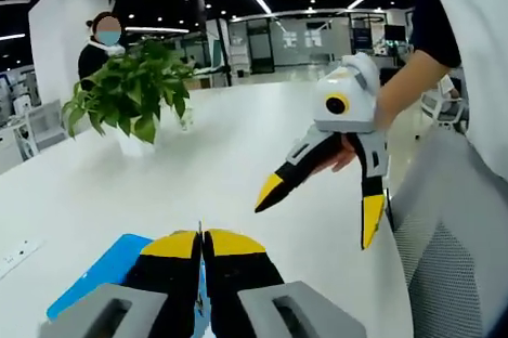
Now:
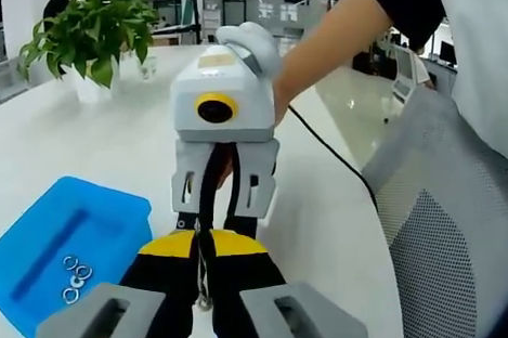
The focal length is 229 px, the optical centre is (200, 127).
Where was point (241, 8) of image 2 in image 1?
[265, 39]
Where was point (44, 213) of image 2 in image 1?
[110, 266]
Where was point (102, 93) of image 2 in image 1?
[145, 148]
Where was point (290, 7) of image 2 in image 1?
[313, 32]
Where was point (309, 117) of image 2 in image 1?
hidden
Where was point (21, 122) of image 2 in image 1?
[67, 174]
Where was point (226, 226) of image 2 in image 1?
hidden
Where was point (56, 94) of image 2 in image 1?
[99, 146]
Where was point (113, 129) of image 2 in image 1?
[160, 184]
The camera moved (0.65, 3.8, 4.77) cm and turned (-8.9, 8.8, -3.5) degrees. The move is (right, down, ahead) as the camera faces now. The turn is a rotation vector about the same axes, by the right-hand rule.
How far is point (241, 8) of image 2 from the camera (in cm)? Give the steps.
In image 1: (265, 39)
Lens distortion: too large to triangulate
Depth ≈ 510.2 cm
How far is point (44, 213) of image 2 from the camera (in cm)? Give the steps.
In image 1: (110, 266)
Lens distortion: too large to triangulate
Depth ≈ 19.2 cm
